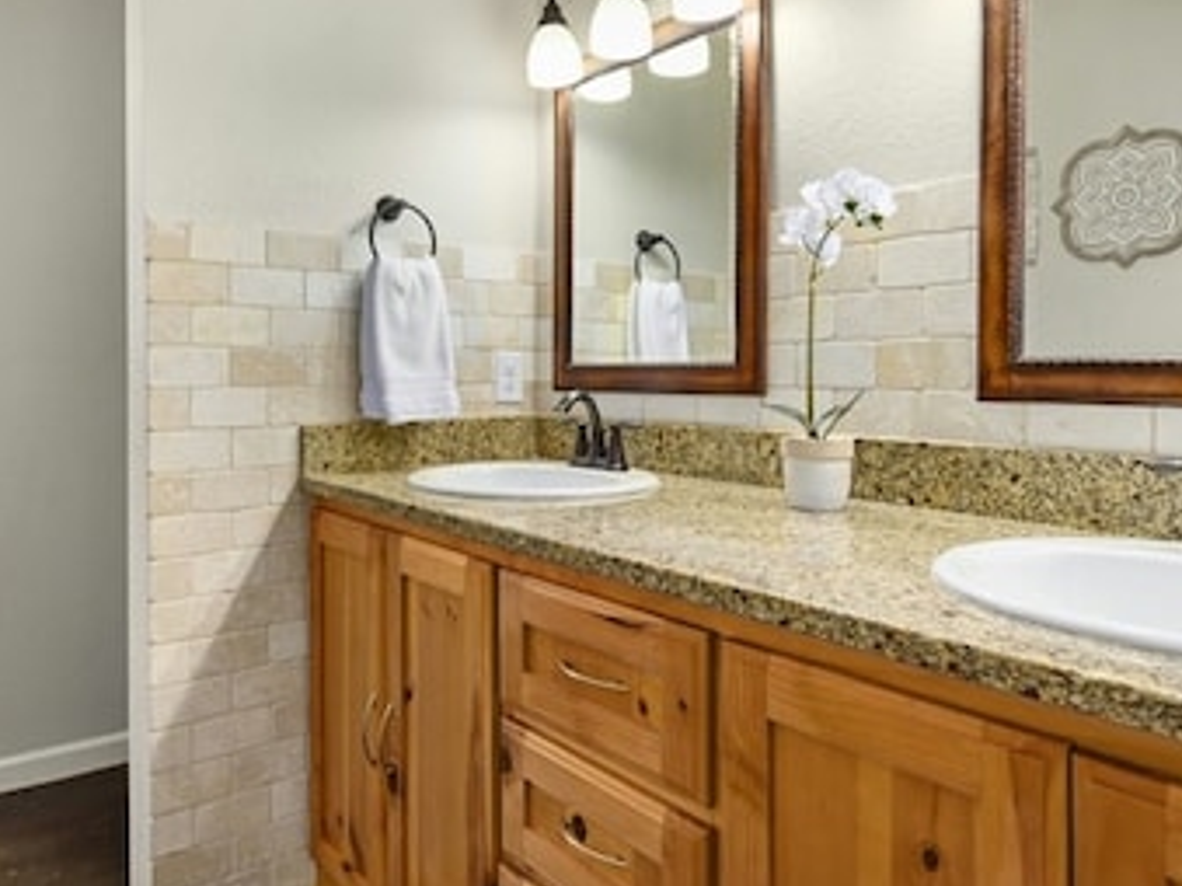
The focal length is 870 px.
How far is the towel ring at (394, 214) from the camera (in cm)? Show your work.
Opposite edges: (366, 227), (436, 227)
Actual size ≈ 15.7 cm
Size in pixels = 436 - 366 = 70 px
Distance from the camera = focal length · actual size / size in pixels = 870 · 15.7 / 70 = 195.1 cm
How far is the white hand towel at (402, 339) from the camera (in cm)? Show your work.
Opposite edges: (406, 256), (409, 423)
Actual size ≈ 35.5 cm
Size in pixels = √((409 - 406)² + (423 - 256)²) = 167 px
Distance from the camera = focal length · actual size / size in pixels = 870 · 35.5 / 167 = 184.9 cm
